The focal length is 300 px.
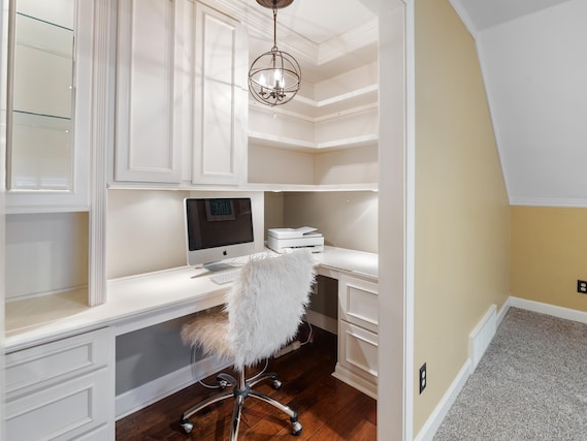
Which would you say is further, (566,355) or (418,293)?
(566,355)

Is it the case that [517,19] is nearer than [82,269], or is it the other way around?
[82,269]

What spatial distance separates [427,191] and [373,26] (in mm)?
1402

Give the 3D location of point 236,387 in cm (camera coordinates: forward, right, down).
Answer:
(173, -33, 95)

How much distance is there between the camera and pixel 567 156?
2.60 m

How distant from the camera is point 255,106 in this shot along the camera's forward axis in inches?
97.3

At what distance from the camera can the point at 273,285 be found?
152cm

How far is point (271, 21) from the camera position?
6.87ft

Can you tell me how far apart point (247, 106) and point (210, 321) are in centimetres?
136

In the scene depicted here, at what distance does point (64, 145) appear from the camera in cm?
125

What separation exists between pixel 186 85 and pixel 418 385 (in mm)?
1945

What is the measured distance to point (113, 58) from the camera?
1.40 meters

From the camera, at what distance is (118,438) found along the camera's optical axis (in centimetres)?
159

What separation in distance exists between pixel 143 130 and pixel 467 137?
197cm

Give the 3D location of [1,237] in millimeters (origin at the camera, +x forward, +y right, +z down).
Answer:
(377, -369, 21)

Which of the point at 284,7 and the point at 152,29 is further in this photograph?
the point at 284,7

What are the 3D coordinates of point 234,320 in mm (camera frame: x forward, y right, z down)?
(1468, -286, 484)

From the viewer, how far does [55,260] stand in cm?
142

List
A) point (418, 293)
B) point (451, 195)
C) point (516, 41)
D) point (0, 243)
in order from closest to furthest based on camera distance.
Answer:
point (0, 243)
point (418, 293)
point (451, 195)
point (516, 41)

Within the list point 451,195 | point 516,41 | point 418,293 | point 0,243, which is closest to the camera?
point 0,243

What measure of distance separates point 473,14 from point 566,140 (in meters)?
1.36

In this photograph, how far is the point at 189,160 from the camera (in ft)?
5.69

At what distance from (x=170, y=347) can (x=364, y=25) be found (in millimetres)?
2583
